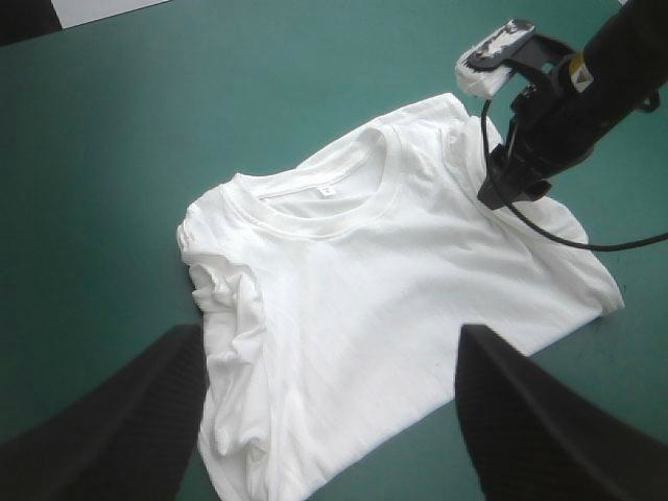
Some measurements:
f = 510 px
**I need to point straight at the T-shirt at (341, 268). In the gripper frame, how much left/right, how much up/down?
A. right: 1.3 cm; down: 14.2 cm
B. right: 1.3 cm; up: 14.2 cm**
A. right: 1.3 cm; down: 14.2 cm

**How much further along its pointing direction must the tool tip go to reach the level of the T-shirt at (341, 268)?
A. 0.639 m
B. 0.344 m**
B. 0.344 m

